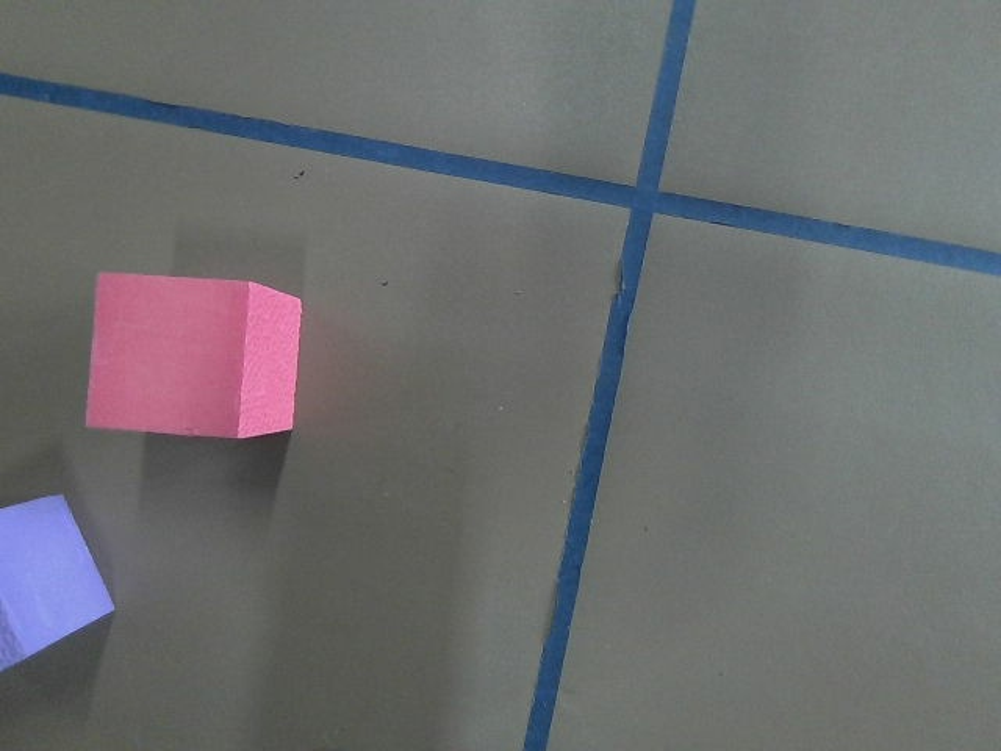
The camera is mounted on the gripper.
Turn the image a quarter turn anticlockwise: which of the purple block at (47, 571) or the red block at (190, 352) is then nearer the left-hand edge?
the red block
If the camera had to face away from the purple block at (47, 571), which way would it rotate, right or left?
right
